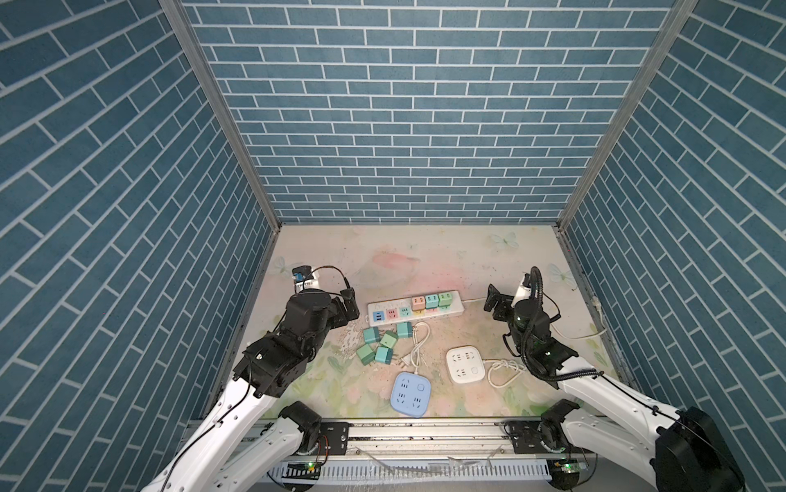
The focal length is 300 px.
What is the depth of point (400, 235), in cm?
120.5
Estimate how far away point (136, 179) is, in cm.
62.4
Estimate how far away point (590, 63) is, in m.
0.822
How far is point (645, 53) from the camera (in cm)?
80.7
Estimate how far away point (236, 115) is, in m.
0.924
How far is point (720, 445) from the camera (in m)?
0.422
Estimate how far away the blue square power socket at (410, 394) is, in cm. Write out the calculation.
True size ~ 10.6 cm
Edges: (391, 389), (430, 398)
Size in pixels = sqrt((430 - 391)**2 + (398 - 389)**2) = 40 px
Depth = focal length * true size / size in pixels = 300 * 10.6 / 40 = 79.5 cm
